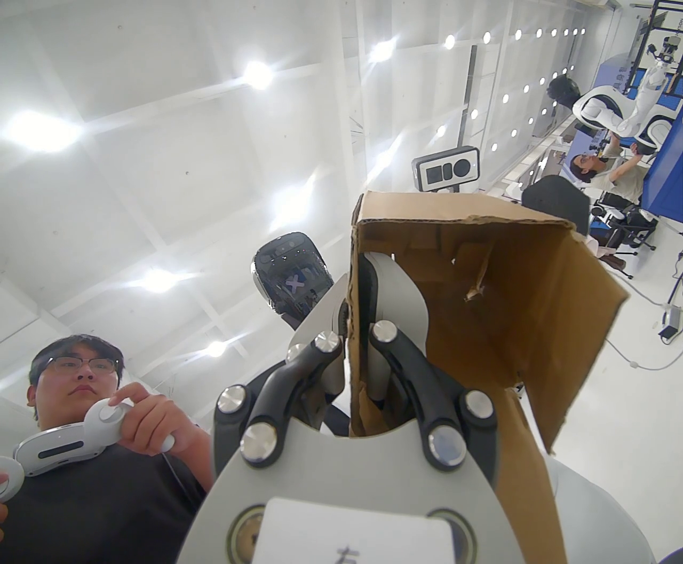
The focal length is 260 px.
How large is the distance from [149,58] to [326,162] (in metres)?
2.461

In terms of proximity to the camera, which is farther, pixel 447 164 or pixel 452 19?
pixel 452 19

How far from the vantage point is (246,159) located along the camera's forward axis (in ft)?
11.264

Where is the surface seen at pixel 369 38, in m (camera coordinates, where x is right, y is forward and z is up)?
(0.241, 3.568, 3.332)

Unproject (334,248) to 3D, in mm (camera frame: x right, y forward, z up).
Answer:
(-277, 4459, 356)

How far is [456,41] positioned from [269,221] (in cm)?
449.1

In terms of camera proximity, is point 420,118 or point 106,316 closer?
point 106,316

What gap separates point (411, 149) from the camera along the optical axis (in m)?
4.695

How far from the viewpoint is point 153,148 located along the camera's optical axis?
289.1cm

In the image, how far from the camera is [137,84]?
101.22 inches

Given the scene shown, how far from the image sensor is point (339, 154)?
4.028 meters

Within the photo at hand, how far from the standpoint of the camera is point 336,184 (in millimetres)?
4194

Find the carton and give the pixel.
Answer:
(523, 300)

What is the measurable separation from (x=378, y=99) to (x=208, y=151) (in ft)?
8.909

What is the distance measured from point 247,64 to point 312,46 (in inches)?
36.32

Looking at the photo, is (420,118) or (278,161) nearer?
(278,161)

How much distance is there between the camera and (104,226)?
292.3cm

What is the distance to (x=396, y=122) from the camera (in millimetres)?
4353
